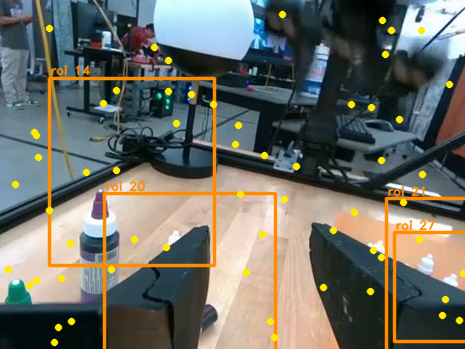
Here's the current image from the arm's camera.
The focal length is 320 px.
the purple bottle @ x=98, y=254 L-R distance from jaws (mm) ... 126 left
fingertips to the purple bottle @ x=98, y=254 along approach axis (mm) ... 141
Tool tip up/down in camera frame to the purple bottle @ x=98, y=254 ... down
